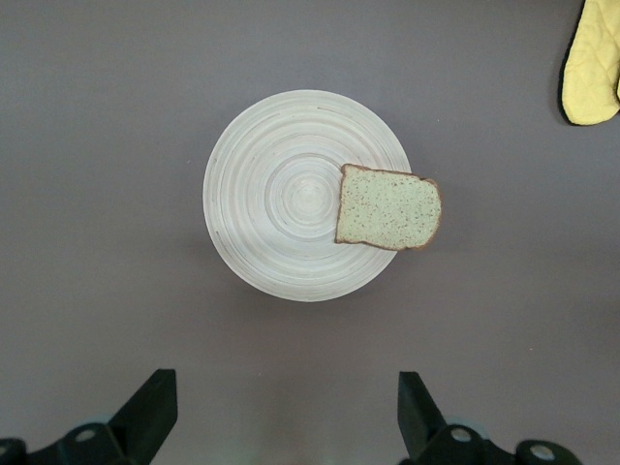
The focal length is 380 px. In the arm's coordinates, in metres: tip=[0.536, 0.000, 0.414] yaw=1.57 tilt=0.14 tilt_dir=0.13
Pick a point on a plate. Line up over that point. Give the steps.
Plate: pixel (272, 176)
Going straight down, the gripper lands at: (300, 216)
Error right in the image ≈ -0.039 m
Error up in the image ≈ 0.060 m
Image right, in the arm's axes = (cos(yaw), sin(yaw)) = (cos(1.57), sin(1.57)) = (0.001, 1.000)
Image up, in the arm's axes = (-sin(yaw), cos(yaw)) = (-1.000, 0.001)
Move = error right × image right + error up × image up = -0.039 × (0.001, 1.000) + 0.060 × (-1.000, 0.001) = (-0.060, -0.039) m
Goal = tip + move = (0.536, 0.000) + (-0.060, -0.039) = (0.476, -0.039) m
Distance to move = √((-0.060)² + (-0.039)²) = 0.072 m
Lined up already (within 0.02 m)? 0.072 ≥ 0.02, so no
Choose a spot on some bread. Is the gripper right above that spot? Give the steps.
Bread: pixel (390, 208)
Going straight down, the gripper lands at: (300, 216)
Error right in the image ≈ 0.127 m
Error up in the image ≈ 0.014 m
Image right, in the arm's axes = (cos(yaw), sin(yaw)) = (cos(1.57), sin(1.57)) = (0.001, 1.000)
Image up, in the arm's axes = (-sin(yaw), cos(yaw)) = (-1.000, 0.001)
Move = error right × image right + error up × image up = 0.127 × (0.001, 1.000) + 0.014 × (-1.000, 0.001) = (-0.014, 0.127) m
Goal = tip + move = (0.536, 0.000) + (-0.014, 0.127) = (0.522, 0.127) m
Distance to move = √((-0.014)² + 0.127²) = 0.128 m
Lined up (within 0.02 m)? 0.128 ≥ 0.02, so no
